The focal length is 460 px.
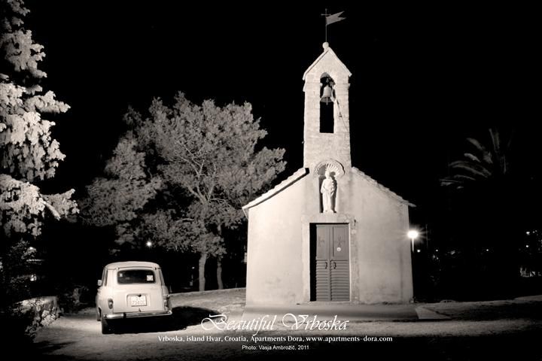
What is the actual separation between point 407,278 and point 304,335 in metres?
5.82

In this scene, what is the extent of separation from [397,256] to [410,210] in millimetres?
1893

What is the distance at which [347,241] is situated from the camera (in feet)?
50.0

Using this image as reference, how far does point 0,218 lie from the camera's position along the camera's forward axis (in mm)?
13117

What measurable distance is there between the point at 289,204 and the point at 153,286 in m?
5.44

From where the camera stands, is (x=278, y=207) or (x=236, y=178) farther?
(x=236, y=178)

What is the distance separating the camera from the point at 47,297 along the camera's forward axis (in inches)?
560

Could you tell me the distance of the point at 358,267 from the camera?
14.8 meters

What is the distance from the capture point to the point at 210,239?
23812 millimetres

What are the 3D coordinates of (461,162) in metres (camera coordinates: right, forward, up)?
(10.18, 24.64, 0.95)

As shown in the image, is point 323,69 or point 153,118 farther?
point 153,118

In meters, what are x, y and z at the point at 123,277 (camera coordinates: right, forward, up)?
(-3.79, 11.85, -2.51)

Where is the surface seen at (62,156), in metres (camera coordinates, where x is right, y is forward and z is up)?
(-6.31, 13.90, 0.74)

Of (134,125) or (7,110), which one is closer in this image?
(7,110)

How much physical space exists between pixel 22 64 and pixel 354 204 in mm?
11169

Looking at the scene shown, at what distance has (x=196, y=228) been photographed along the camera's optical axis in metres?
23.8

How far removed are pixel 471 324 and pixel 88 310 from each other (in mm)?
12443

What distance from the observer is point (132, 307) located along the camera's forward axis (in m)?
11.1

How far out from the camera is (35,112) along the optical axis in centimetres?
1357

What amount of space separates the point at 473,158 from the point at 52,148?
20.1 metres

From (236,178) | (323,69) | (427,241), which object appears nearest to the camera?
(323,69)

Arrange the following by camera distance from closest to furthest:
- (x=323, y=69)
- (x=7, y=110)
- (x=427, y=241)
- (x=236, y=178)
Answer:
(x=7, y=110)
(x=323, y=69)
(x=236, y=178)
(x=427, y=241)

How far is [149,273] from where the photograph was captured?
12258 mm
